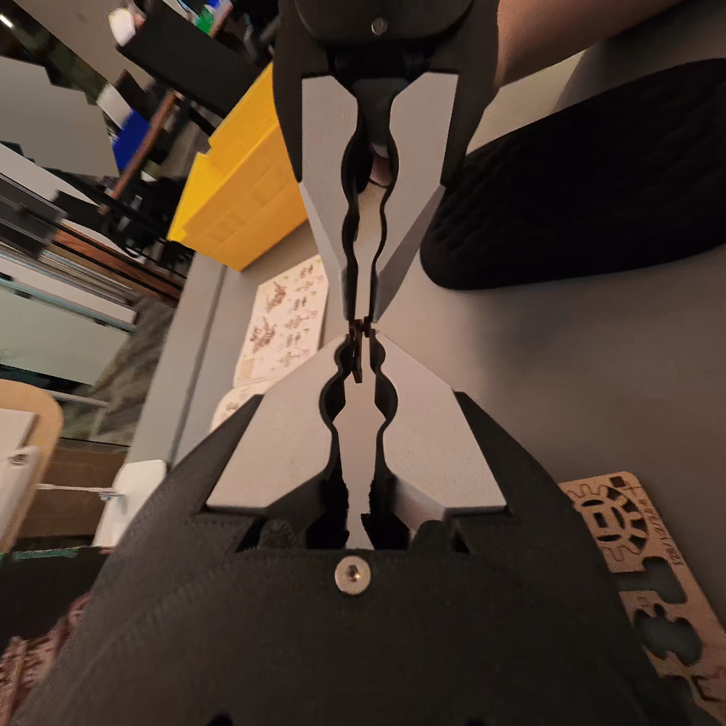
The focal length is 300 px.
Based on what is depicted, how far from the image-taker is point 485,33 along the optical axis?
0.383 ft

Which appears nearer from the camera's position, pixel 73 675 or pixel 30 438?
pixel 73 675

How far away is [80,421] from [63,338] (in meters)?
1.011

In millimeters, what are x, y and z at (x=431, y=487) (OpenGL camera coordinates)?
(15, -28, -68)

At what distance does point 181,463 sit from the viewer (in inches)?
2.93

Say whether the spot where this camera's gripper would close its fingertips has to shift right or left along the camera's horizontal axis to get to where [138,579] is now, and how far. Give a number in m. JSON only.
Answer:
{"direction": "left", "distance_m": 0.039}

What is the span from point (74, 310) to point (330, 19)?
4.434m

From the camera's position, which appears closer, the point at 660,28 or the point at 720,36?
the point at 720,36

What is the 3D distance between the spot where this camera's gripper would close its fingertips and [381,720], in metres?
0.129

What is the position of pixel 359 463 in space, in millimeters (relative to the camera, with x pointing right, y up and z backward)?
(-3, -75, -228)

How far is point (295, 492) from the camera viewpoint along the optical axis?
2.65 inches

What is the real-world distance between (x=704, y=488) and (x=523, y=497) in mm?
121

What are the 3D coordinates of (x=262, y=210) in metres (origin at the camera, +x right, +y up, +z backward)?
(-0.130, 0.198, -0.394)

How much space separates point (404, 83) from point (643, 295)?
0.159 m

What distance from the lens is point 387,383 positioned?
0.330 feet

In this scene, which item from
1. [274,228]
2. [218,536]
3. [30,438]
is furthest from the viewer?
[274,228]

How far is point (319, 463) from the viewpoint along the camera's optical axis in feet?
0.241

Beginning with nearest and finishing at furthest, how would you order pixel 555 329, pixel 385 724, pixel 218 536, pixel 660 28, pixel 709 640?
pixel 385 724
pixel 218 536
pixel 709 640
pixel 555 329
pixel 660 28

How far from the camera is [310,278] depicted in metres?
0.358

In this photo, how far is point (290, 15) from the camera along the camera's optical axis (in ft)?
0.417

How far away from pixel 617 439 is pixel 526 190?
0.162 meters

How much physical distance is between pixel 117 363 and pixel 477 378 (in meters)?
4.518

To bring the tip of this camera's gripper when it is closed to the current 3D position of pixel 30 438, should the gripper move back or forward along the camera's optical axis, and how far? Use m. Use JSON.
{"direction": "forward", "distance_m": 0.158}

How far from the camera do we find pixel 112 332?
3.550 m

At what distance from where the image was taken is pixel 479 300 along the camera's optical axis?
0.216 meters

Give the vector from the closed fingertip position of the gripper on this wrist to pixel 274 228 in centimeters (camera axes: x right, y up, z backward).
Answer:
(-12.3, 17.2, -27.0)
